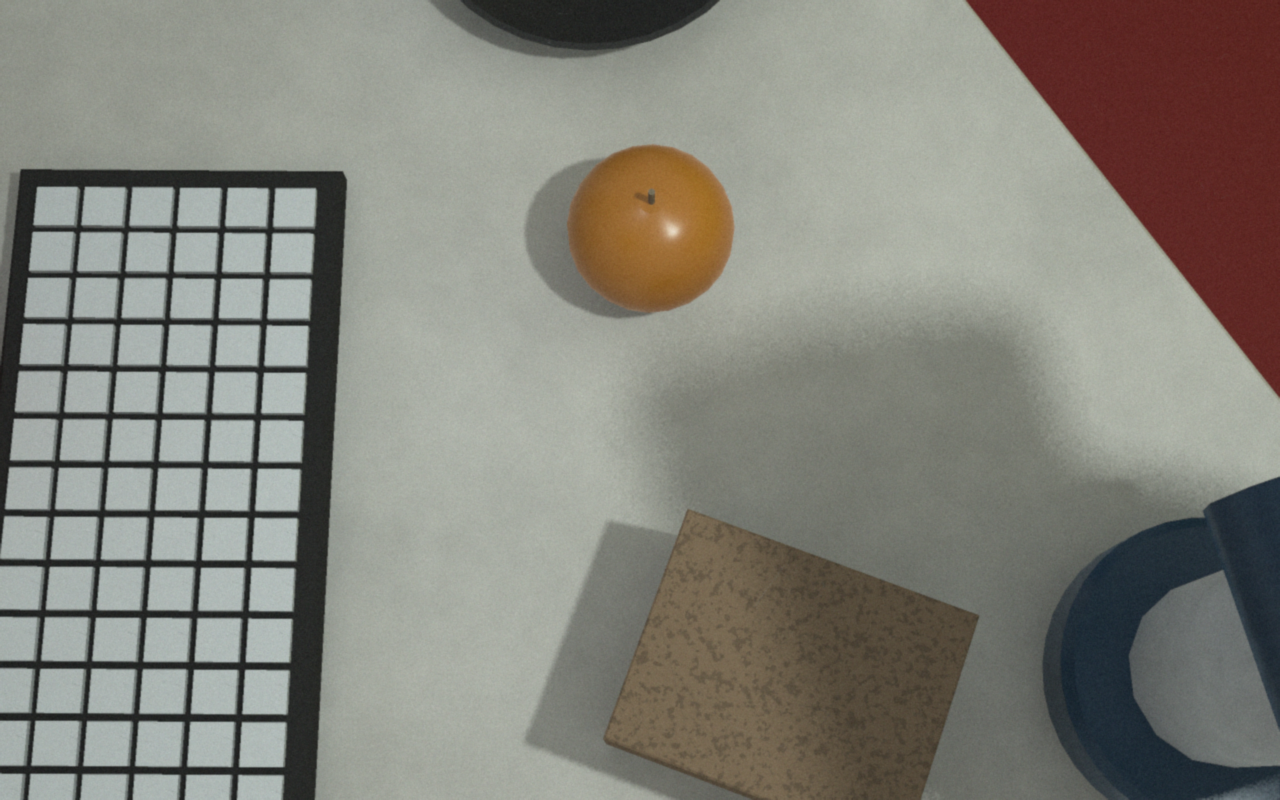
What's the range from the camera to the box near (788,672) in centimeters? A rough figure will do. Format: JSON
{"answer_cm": 56}

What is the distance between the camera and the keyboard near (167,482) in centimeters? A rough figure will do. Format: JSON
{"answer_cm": 62}

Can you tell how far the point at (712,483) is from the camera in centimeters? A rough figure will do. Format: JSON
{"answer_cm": 64}

